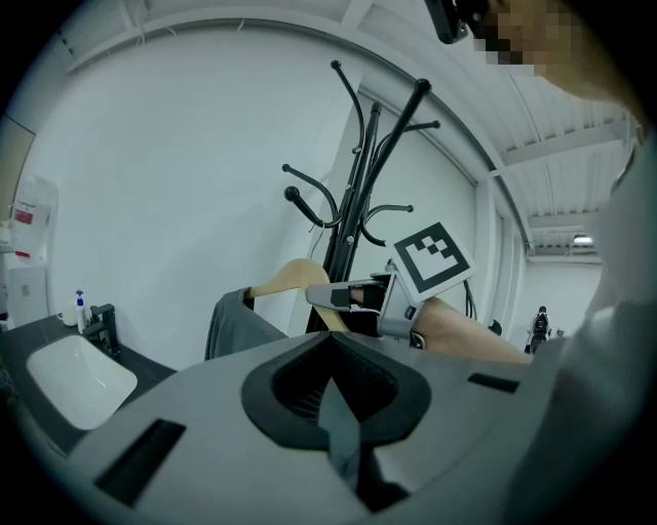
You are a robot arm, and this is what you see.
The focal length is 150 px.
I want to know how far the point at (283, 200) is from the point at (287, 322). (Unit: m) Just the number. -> 0.427
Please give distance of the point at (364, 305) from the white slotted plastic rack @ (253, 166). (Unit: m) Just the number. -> Not found
